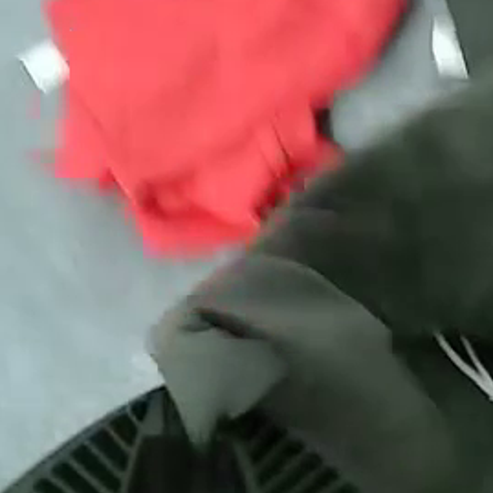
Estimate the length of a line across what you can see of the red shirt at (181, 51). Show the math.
Actual span ≈ 13.6 cm
Edge pixels: (54, 41), (370, 66)
Apparent span = √((370 - 54)² + (66 - 41)²) = 317 px
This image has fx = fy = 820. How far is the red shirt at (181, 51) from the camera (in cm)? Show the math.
Depth = focal length × actual span / apparent span = 820 × 13.6 / 317 = 35.2 cm
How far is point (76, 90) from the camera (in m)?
0.342
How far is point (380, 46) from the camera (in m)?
0.334
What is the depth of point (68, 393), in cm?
35.7
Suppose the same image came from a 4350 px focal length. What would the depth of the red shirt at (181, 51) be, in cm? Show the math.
Depth = focal length × actual span / apparent span = 4350 × 13.6 / 317 = 186.6 cm
